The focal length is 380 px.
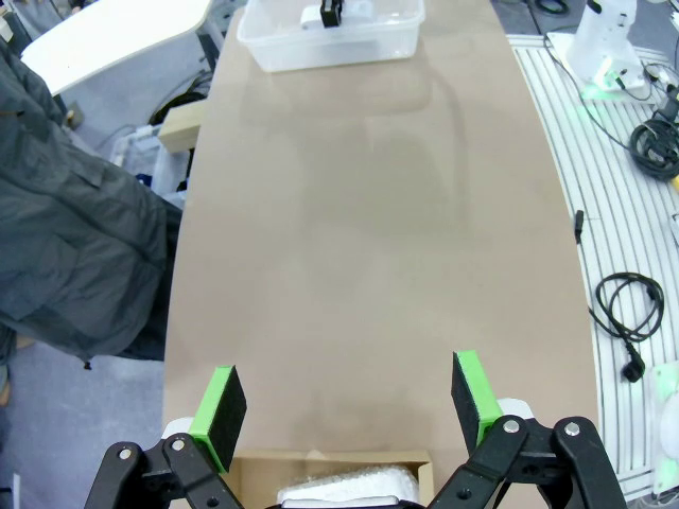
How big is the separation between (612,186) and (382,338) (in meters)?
0.571

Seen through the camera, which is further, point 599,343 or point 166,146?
point 166,146

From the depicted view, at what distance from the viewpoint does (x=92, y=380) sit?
1555 millimetres

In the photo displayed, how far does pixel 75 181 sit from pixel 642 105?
120.3cm

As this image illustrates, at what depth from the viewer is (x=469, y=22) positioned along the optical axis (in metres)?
0.649

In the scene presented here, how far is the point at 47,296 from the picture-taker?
0.489 metres

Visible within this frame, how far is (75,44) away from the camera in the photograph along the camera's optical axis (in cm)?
96.8

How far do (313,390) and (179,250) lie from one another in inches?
11.95

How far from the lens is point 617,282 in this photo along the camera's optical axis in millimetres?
567

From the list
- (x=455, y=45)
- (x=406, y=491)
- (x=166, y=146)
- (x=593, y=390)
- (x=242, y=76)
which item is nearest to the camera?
(x=406, y=491)

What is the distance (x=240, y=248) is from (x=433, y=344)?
30.5 centimetres

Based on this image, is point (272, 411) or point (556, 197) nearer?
point (272, 411)

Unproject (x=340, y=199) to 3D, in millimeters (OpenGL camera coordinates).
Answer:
(-3, 88, -556)

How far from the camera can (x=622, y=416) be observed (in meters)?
0.494

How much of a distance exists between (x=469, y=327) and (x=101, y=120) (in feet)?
8.720

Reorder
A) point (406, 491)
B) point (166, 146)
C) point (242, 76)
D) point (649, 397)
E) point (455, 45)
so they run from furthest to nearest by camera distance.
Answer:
point (166, 146) > point (242, 76) > point (455, 45) > point (649, 397) > point (406, 491)

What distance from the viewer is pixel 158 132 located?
176.6cm

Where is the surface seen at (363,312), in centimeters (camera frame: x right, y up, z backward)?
(2.7, -6.7, -49.6)

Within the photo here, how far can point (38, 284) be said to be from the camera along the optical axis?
0.469 metres

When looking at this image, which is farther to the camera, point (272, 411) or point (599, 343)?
point (599, 343)

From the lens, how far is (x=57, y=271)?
0.492 metres

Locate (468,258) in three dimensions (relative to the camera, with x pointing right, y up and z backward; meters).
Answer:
(0.168, 0.003, -0.497)

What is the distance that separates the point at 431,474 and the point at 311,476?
0.553 ft
